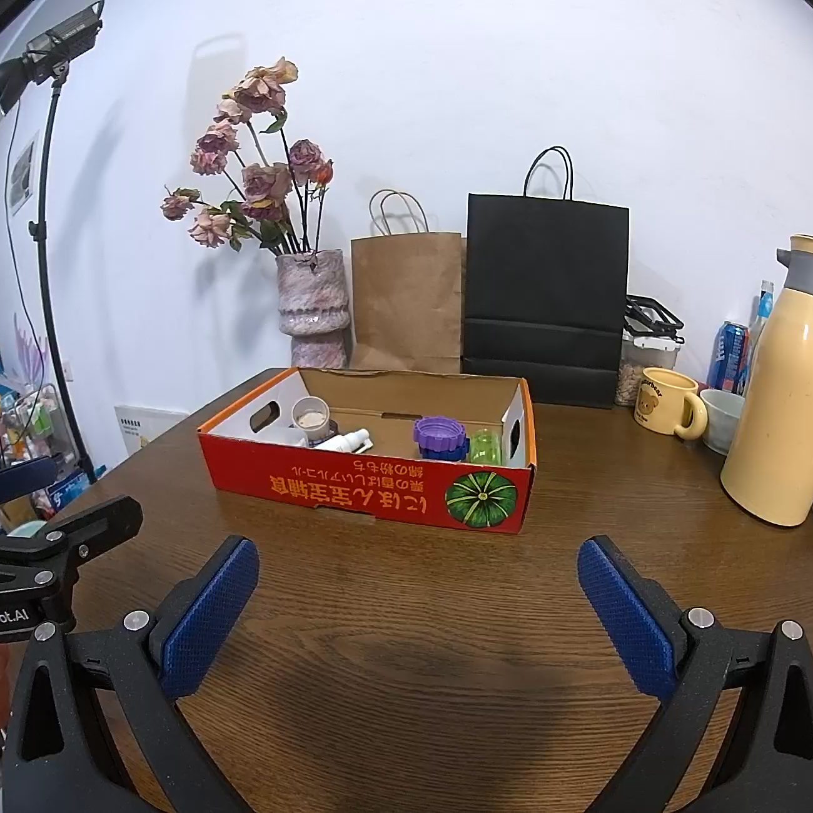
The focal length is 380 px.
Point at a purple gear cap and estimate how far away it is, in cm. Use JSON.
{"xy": [437, 433], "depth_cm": 38.7}
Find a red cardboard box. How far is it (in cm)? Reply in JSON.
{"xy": [388, 484], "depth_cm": 31.7}
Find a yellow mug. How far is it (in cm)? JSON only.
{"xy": [666, 399], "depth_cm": 46.6}
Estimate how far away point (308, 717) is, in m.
0.167
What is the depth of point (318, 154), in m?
0.444
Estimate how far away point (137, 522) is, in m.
0.128
